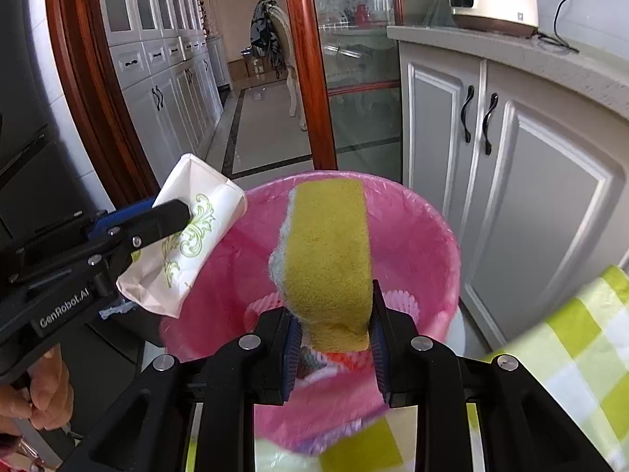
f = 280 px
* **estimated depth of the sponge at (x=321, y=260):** 3 in
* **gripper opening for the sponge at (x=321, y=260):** 1 in
